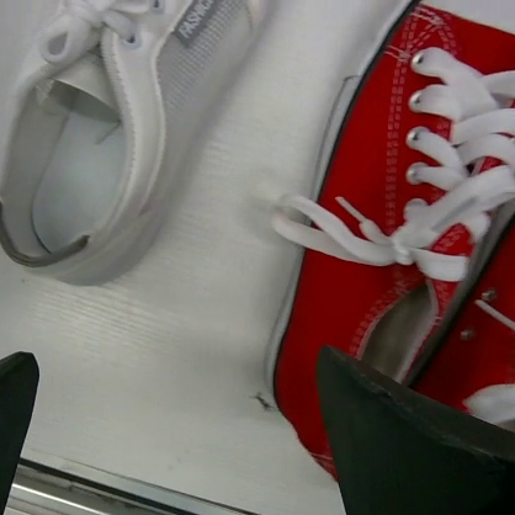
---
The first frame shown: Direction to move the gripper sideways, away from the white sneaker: right.
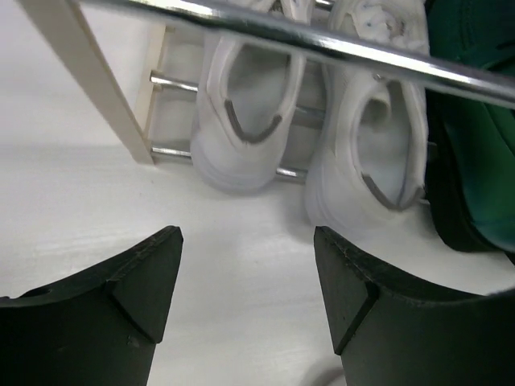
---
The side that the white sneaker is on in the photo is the right.
